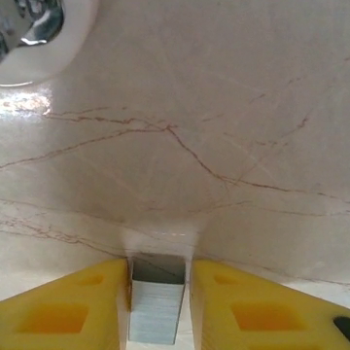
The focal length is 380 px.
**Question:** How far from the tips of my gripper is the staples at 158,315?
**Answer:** 1.1 cm

